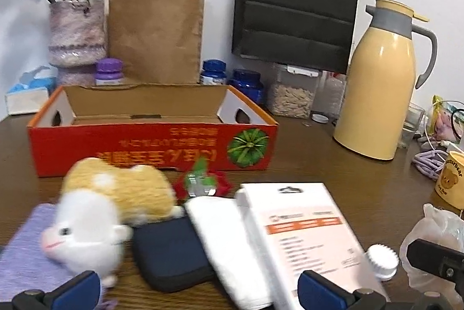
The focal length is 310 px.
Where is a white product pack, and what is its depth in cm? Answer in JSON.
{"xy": [297, 229], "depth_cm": 24.4}
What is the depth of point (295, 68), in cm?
61.2
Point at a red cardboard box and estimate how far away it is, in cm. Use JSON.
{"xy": [163, 126], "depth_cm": 36.9}
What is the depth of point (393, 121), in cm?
49.6
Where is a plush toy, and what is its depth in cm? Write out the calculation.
Pixel: (142, 195)
Endpoints: (63, 184), (175, 200)
Size in pixels = √((175 - 63)² + (200 - 184)²) = 113 px
Real size ≈ 10.3 cm
Depth = focal length × real size / size in pixels = 310 × 10.3 / 113 = 28.3 cm
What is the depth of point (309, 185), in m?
0.288
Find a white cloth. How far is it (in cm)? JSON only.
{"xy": [216, 220], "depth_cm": 26.1}
